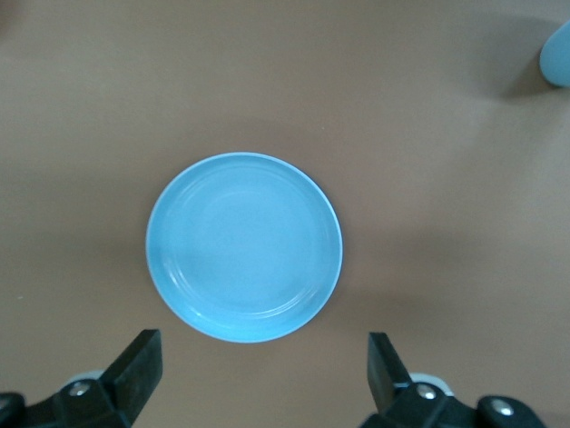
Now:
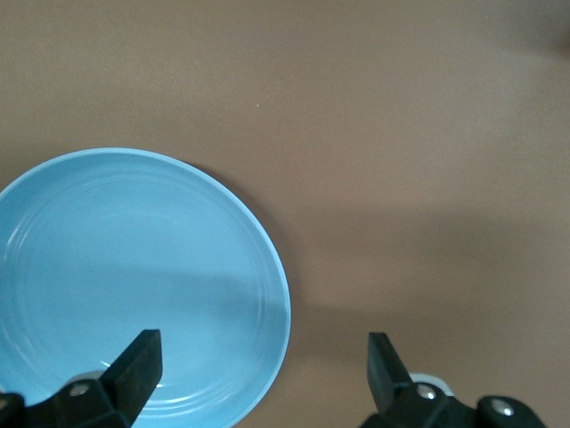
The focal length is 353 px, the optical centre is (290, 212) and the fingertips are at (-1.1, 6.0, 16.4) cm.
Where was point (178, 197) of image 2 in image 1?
[274, 182]
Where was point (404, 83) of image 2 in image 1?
[409, 117]
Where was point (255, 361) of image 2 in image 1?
[308, 297]
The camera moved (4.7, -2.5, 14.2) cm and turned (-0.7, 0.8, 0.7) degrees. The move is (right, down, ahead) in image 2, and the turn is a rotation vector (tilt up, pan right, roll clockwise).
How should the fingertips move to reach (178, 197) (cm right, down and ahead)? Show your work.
Same point in image 1: (274, 182)
Lens distortion: small
Corrected for the turn = (274, 182) rotated by (0.7, -0.8, -0.7) degrees = (269, 178)
Disparity in x = 269 - 178 = 91 px
Pixels from centre = 269 - 290 = -21 px
Depth = (focal length * move right - pixels from centre * move ahead) / disparity = (353 * 4.7 - (-21) * 14.2) / 91 = (1659.1 - (-298.2)) / 91 = 1957.3 / 91 = 21.5 cm
Right of the camera = (x - centre x) * depth / focal length = (178 - 290) * 21.5 / 353 = -6.8 cm
Down from the camera = (y - centre y) * depth / focal length = (197 - 212) * 21.5 / 353 = -0.9 cm
Offset = (right, down, depth) - fingertips = (-6.8, -0.9, 21.5) - (-1.1, 6.0, 16.4) = (-5.7, -6.9, 5.1) cm
Between the fingers? no
